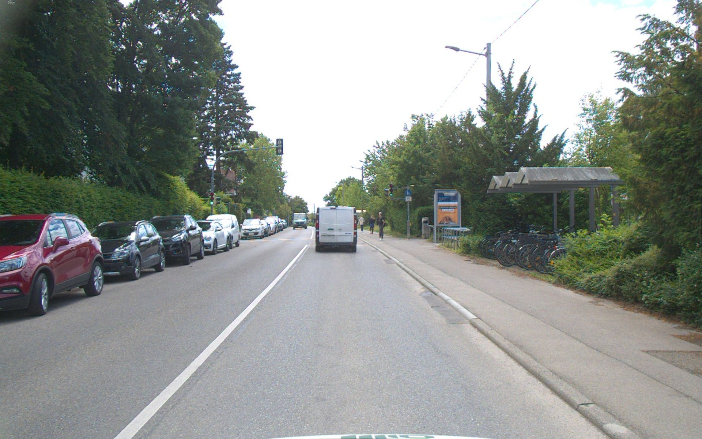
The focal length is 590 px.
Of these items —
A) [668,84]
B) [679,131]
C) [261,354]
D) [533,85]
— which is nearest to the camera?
[261,354]

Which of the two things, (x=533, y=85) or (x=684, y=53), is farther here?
(x=533, y=85)

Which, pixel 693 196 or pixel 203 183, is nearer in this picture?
pixel 693 196

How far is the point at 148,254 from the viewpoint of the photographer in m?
16.7

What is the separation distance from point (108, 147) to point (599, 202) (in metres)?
19.4

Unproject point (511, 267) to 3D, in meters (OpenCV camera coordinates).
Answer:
(4.49, 1.44, 17.12)

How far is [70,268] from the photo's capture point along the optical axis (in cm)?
1094

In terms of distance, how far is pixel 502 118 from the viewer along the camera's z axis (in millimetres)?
22558

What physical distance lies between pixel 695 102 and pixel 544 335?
12.1 feet

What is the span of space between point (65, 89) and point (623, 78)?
67.3 ft

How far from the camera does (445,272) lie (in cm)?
1601

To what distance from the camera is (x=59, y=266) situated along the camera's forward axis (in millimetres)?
10419

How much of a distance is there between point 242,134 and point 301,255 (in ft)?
192

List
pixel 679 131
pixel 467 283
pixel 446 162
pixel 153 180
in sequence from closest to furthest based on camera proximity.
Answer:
pixel 679 131, pixel 467 283, pixel 153 180, pixel 446 162

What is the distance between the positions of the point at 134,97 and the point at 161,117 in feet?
11.9

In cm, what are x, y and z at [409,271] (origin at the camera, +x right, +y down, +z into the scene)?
(148, 151, 1665)

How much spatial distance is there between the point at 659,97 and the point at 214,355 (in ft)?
24.8

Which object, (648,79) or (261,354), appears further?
(648,79)

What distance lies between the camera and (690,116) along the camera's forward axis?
27.6 feet

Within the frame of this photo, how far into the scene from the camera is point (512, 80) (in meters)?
24.3

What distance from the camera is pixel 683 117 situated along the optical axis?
339 inches

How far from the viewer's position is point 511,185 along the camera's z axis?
18443 mm

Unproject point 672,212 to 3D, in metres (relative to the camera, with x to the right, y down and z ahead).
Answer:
(4.65, -0.05, 8.69)
